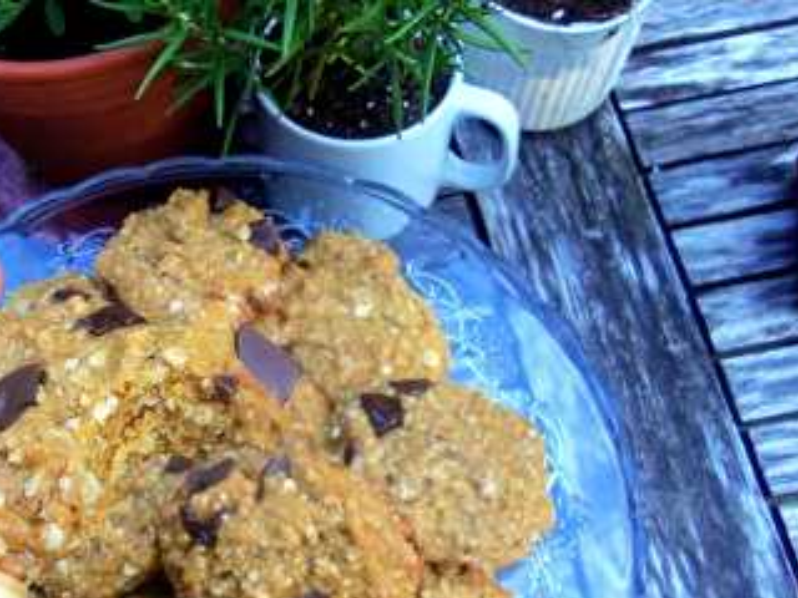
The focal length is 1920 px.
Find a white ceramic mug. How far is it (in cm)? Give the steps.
Position in the image: (407, 148)
Opposite edges: (263, 145), (517, 145)
Span in the image = 517 - 263 = 254 px
True span ~ 11.5 cm
Distance = focal length * true span / span in the image = 1920 * 11.5 / 254 = 86.9 cm
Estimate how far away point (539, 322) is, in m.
0.800
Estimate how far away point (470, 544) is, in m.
0.702
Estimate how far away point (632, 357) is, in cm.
89.9
